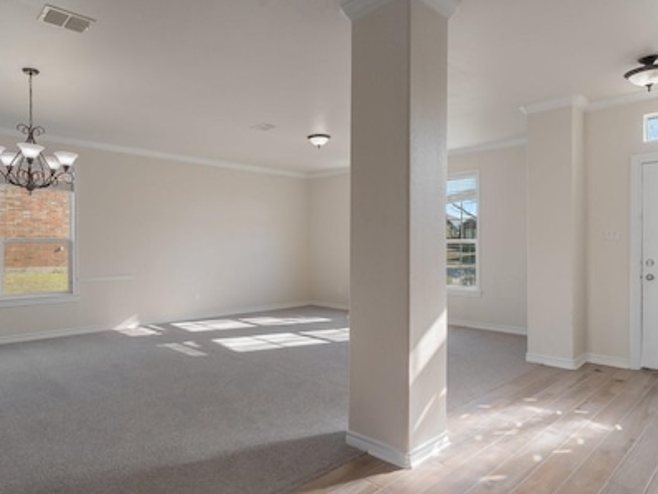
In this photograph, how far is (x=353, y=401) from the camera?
281cm

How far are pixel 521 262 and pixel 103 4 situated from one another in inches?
234

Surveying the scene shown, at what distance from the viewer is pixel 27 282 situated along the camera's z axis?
5.68 metres

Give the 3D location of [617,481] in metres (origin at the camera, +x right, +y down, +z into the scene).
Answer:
(1.54, 1.26, 2.51)

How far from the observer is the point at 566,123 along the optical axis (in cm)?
465

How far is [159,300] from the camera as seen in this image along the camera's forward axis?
7.02 meters

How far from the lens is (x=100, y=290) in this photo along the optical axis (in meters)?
6.33

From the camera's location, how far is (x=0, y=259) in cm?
542

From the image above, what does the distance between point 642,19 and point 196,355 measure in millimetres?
4943

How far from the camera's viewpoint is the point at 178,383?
4.06 m

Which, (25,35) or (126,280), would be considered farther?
(126,280)

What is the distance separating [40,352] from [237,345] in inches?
89.9

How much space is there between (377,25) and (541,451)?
2.76m

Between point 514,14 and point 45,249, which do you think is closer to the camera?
point 514,14

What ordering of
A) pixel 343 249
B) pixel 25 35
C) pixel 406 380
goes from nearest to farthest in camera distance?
pixel 406 380 < pixel 25 35 < pixel 343 249

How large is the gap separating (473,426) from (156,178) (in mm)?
5830

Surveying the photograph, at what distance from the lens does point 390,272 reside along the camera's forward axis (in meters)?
2.59

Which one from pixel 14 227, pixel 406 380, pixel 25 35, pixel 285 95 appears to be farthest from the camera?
pixel 14 227

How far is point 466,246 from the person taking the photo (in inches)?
287

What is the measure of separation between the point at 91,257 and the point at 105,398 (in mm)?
3234

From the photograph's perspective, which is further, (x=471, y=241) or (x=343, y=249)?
(x=343, y=249)

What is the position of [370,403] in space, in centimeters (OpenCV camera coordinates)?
(24, 94, 272)

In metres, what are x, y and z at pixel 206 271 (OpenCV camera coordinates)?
(-2.17, 0.42, 7.68)
